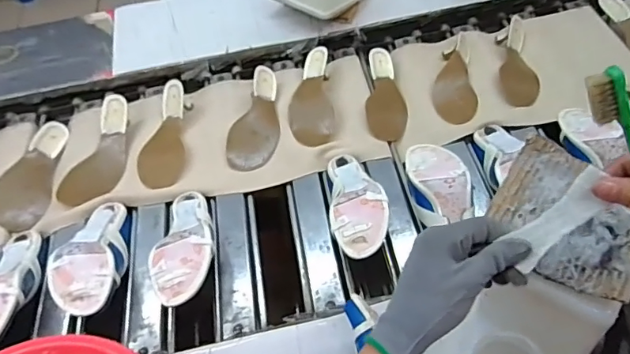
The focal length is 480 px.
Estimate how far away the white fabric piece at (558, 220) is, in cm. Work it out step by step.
Opposite edges: (497, 240), (591, 165)
Physical size ≈ 8.9 cm
Size in pixels = √((591 − 497)² + (240 − 165)²) = 120 px
Depth = focal length × physical size ÷ size in pixels = 480 × 8.9 ÷ 120 = 35.6 cm
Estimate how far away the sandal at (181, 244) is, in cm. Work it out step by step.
Opposite edges: (206, 200), (160, 302)
Physical size ≈ 16.8 cm
Size in pixels = √((206 − 160)² + (302 − 200)²) = 112 px
Depth = focal length × physical size ÷ size in pixels = 480 × 16.8 ÷ 112 = 72.0 cm
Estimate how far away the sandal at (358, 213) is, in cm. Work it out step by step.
Opposite edges: (350, 155), (354, 259)
Physical size ≈ 16.2 cm
Size in pixels = √((354 − 350)² + (259 − 155)²) = 104 px
Depth = focal length × physical size ÷ size in pixels = 480 × 16.2 ÷ 104 = 74.8 cm
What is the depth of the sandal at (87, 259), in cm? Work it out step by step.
Opposite edges: (127, 210), (48, 291)
Physical size ≈ 16.8 cm
Size in pixels = √((127 − 48)² + (291 − 210)²) = 113 px
Depth = focal length × physical size ÷ size in pixels = 480 × 16.8 ÷ 113 = 71.4 cm
